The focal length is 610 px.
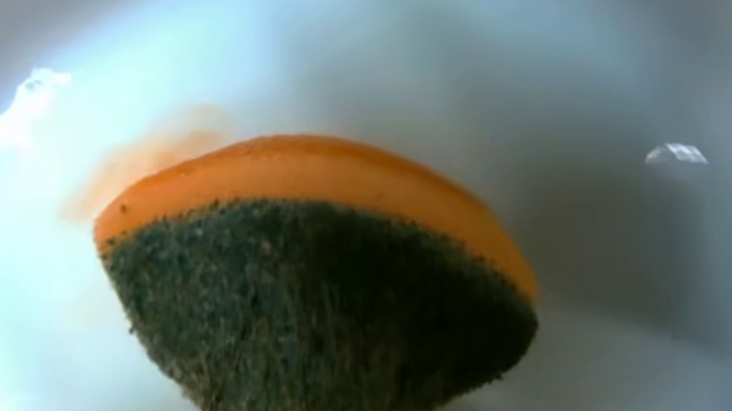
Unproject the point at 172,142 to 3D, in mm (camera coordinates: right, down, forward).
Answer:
(-29, -9, 88)

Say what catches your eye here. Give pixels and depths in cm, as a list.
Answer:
- orange sponge (314, 301): 7.3 cm

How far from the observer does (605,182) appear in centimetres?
10.6

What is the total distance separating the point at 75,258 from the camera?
8.9 centimetres

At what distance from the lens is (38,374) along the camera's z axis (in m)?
0.091

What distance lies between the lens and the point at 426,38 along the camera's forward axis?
3.73 inches

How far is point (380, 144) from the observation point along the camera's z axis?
0.096 metres

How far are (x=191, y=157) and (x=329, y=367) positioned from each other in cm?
3.8

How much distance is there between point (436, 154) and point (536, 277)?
0.029 m

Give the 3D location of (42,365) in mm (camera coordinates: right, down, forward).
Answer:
(-51, 25, 91)

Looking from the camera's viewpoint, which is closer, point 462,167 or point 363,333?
point 363,333

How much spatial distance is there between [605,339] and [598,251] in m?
0.017

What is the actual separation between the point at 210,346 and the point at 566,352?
0.069 metres

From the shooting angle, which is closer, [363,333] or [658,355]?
[363,333]

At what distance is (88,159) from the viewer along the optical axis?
0.282 feet

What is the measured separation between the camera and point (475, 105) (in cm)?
9.9

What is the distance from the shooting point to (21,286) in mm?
88
